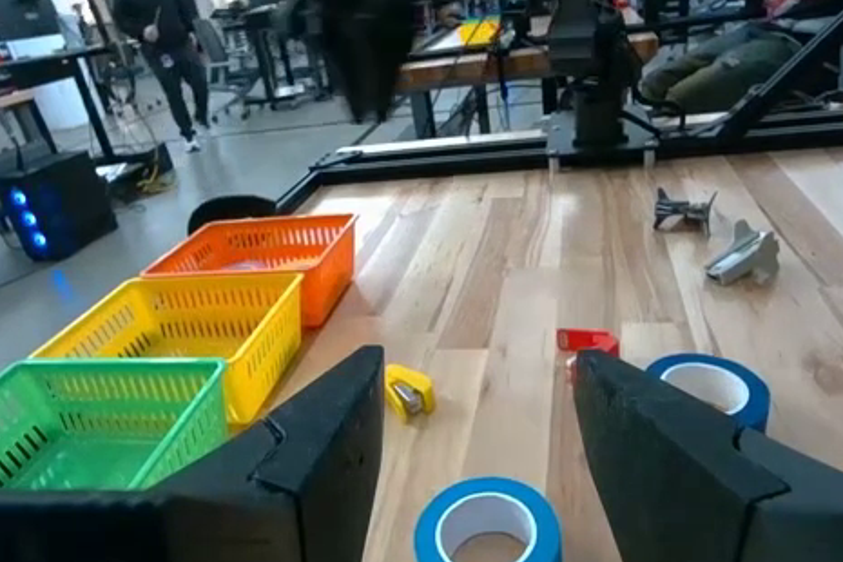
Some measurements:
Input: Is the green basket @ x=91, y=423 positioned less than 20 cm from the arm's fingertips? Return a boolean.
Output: false
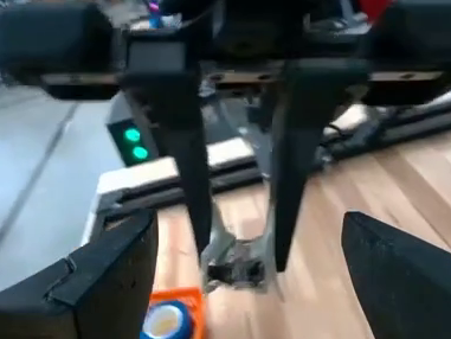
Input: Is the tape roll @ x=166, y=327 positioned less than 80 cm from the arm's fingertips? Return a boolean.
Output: true
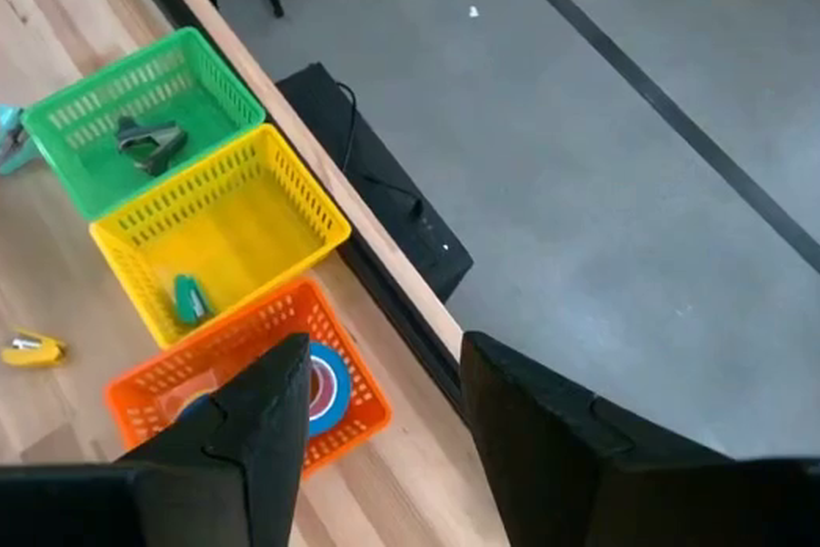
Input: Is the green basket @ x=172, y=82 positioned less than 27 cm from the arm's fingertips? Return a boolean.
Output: false
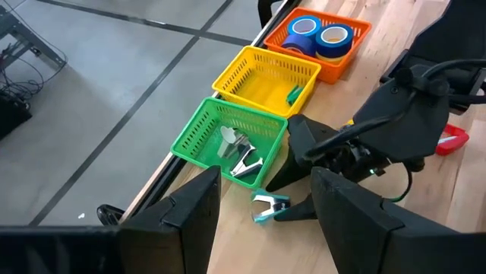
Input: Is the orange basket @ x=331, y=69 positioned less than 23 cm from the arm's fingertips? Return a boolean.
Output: false
